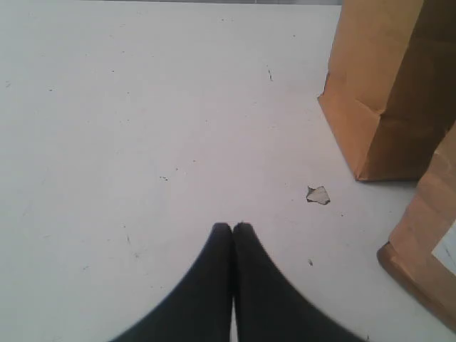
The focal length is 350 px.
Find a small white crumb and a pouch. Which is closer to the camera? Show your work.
Small white crumb: at (318, 194), depth ≈ 31.4 cm
Pouch: at (427, 236), depth ≈ 21.7 cm
Compare the depths: 21.7 < 31.4
Closer: pouch
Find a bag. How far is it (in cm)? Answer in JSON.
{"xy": [388, 85], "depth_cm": 25.0}
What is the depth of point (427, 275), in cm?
22.9
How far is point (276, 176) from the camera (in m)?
0.329
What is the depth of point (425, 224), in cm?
21.6
